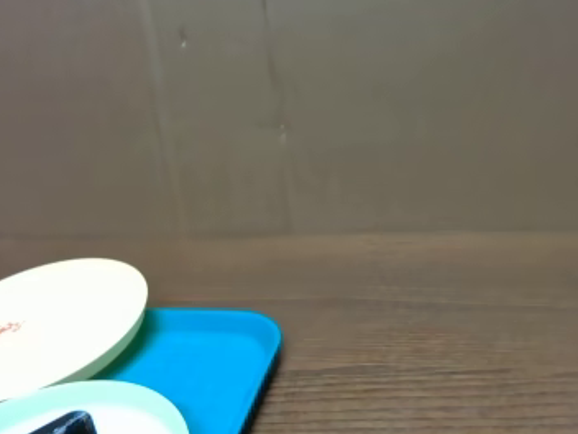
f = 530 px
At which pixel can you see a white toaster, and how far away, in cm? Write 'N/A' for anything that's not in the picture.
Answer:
N/A
At which pixel can you see a yellow-green plate, and how far away, in cm? Write 'N/A' for anything that's not in the picture.
Answer:
(27, 331), 49.5 cm
